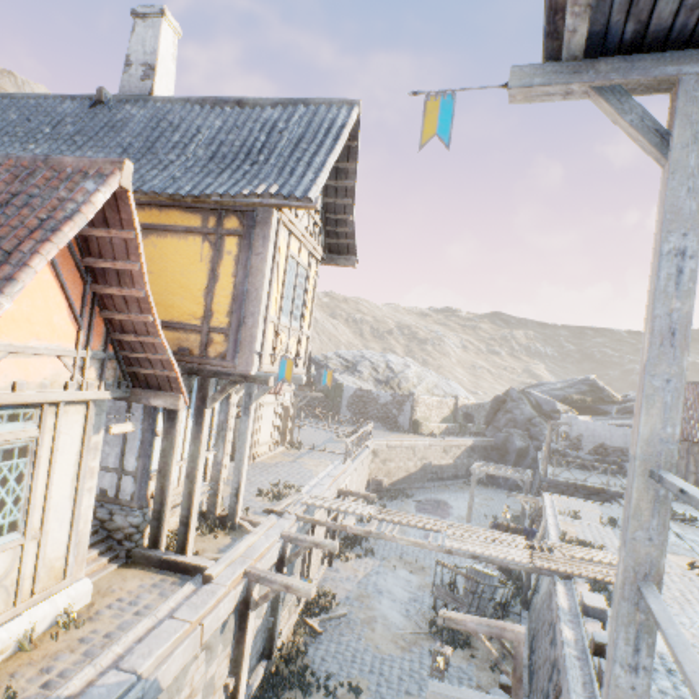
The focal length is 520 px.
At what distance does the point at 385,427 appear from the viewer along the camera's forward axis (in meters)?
41.5

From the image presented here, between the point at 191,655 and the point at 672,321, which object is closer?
the point at 672,321

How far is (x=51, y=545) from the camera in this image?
730cm

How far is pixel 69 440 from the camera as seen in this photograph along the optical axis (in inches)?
293

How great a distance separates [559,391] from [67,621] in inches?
1866

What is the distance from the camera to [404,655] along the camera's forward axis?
14.2 metres

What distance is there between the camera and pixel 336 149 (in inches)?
402

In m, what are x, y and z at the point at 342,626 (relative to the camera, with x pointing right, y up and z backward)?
(-0.24, -8.21, -15.33)

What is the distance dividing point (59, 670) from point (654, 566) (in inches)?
270

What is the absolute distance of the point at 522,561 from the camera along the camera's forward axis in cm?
1250

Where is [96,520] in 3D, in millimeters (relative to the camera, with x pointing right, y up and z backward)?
(-4990, -3367, -9939)

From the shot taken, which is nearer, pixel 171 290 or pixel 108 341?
pixel 108 341

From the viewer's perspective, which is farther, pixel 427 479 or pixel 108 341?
pixel 427 479

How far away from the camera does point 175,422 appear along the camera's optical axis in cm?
1009

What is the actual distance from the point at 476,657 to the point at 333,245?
12092mm

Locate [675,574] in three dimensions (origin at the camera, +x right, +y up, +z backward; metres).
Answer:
(8.56, -5.95, -14.21)

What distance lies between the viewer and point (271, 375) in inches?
398

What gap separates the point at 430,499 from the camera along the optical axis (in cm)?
3378

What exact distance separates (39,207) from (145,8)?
31.5 feet

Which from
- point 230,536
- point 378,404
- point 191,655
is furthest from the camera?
point 378,404

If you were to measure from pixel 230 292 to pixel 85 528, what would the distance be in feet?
15.1

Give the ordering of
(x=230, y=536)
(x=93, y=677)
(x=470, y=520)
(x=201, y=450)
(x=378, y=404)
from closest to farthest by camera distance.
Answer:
(x=93, y=677) → (x=201, y=450) → (x=230, y=536) → (x=470, y=520) → (x=378, y=404)

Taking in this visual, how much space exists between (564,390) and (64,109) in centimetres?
4629
